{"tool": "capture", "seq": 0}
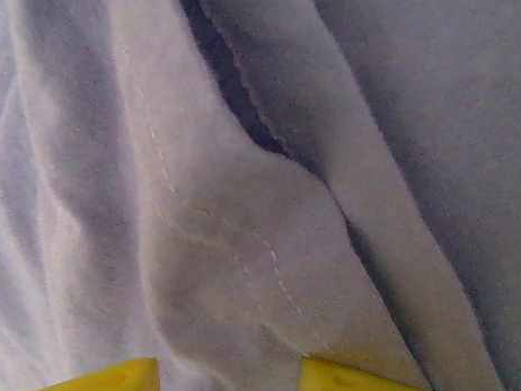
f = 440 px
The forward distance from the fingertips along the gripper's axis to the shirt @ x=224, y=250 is 0.8 cm.
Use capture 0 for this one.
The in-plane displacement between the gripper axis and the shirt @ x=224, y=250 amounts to 0.1 cm to the left and 2.7 cm up.
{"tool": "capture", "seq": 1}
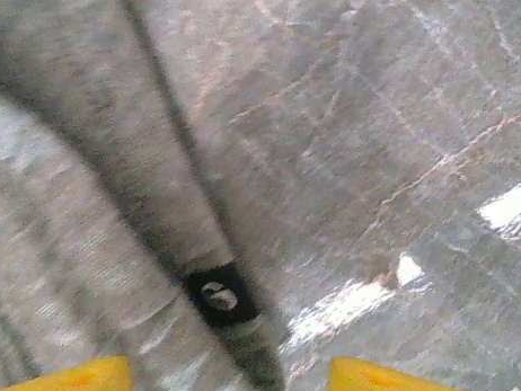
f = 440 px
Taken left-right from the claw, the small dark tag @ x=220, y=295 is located 0.3 cm to the left.
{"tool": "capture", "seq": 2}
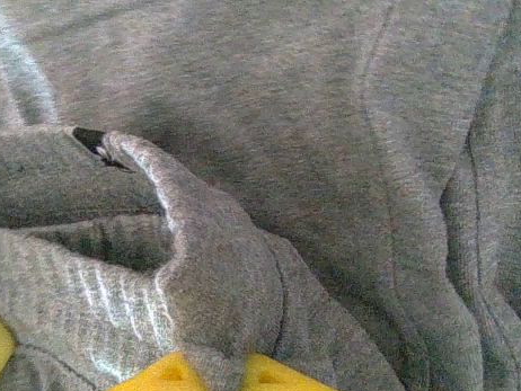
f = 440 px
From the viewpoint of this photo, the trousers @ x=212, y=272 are 9.1 cm away.
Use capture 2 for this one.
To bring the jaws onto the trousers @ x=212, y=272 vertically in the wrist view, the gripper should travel 2.1 cm up.
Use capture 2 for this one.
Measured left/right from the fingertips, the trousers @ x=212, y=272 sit 0.4 cm to the left.
